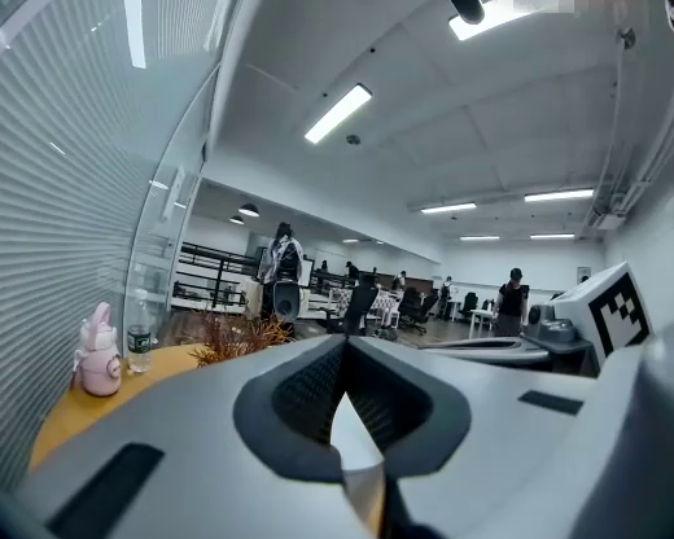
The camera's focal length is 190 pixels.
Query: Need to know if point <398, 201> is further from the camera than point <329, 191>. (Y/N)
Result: Y
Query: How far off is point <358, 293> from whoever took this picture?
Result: 2.17 metres
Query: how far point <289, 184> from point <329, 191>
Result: 0.92 metres
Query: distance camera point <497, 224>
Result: 4.60 metres
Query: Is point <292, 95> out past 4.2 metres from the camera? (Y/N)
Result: N
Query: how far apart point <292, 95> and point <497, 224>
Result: 6.09 metres
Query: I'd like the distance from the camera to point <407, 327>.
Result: 4.48 metres
